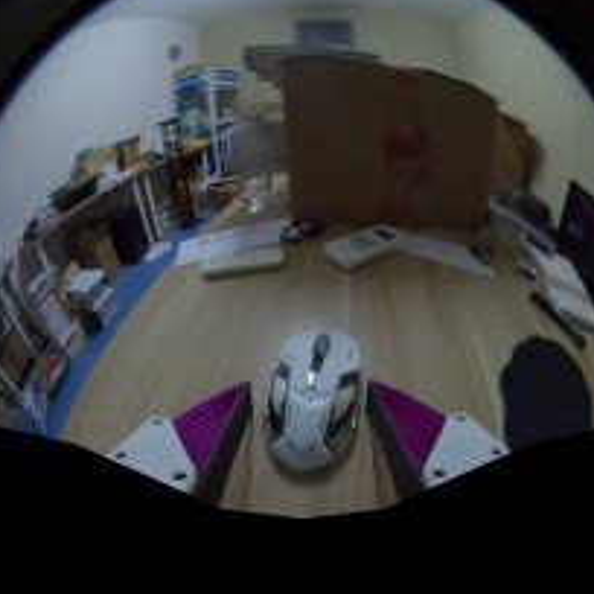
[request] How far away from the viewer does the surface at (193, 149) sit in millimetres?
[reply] I'd estimate 2309 millimetres.
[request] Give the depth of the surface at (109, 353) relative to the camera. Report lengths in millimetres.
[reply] 240 millimetres from the camera.
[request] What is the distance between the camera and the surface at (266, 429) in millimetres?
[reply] I'd say 171 millimetres.
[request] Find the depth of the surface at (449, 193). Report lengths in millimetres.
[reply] I'd estimate 382 millimetres.
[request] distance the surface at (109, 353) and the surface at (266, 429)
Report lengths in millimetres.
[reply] They're about 218 millimetres apart.
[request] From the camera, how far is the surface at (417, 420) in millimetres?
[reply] The depth is 99 millimetres.
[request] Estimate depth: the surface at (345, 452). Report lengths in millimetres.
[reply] I'd say 162 millimetres.
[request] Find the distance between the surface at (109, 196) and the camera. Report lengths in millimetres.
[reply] Roughly 1768 millimetres from the viewpoint.
